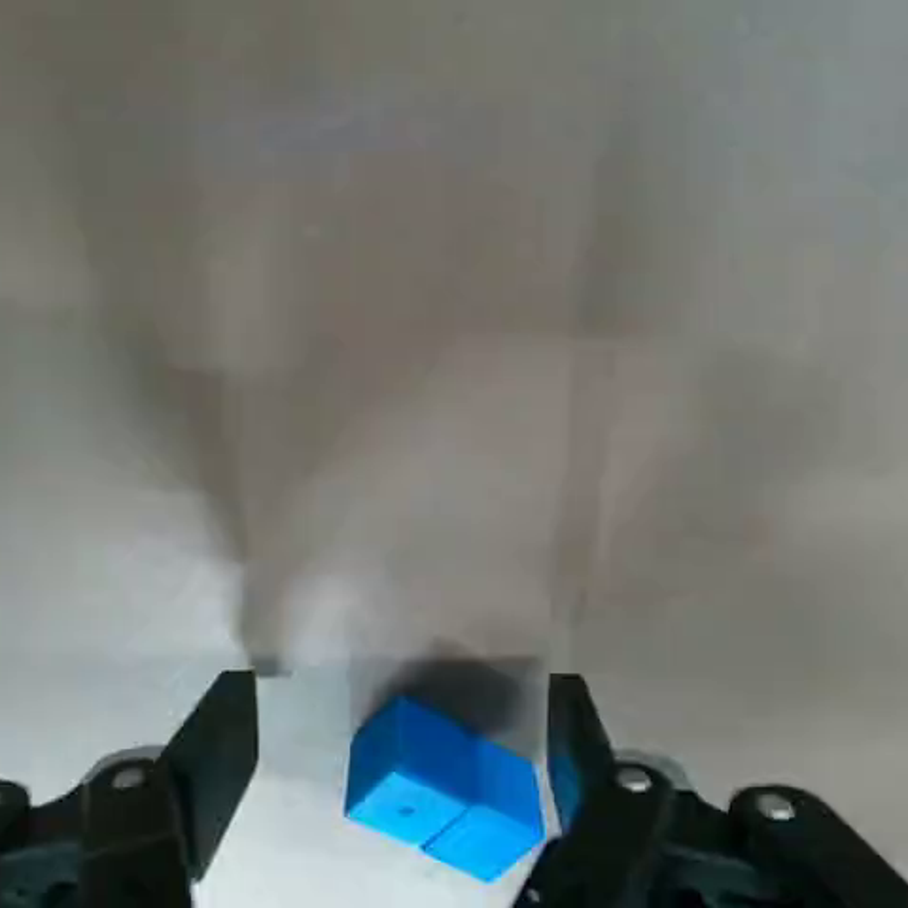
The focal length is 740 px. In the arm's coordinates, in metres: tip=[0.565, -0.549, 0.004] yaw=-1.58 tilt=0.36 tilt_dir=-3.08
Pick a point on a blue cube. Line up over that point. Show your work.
Blue cube: at (445, 793)
Going straight down, the gripper lands at: (405, 702)
Gap right in the image ≈ 0.008 m
Gap up in the image ≈ -0.010 m
Image right, in the arm's axes = (cos(yaw), sin(yaw)) = (cos(-1.58), sin(-1.58)) = (-0.009, -1.000)
Image up, in the arm's axes = (-sin(yaw), cos(yaw)) = (1.000, -0.009)
Move = gap right · image right + gap up · image up = 0.008 · (-0.009, -1.000) + (-0.010) · (1.000, -0.009) = (-0.010, -0.008) m
Target = tip + move = (0.565, -0.549) + (-0.010, -0.008) = (0.555, -0.557) m
Length of the move = √((-0.010)² + (-0.008)²) = 0.013 m
Already lined up (within 0.02 m)? 0.013 < 0.02, so yes
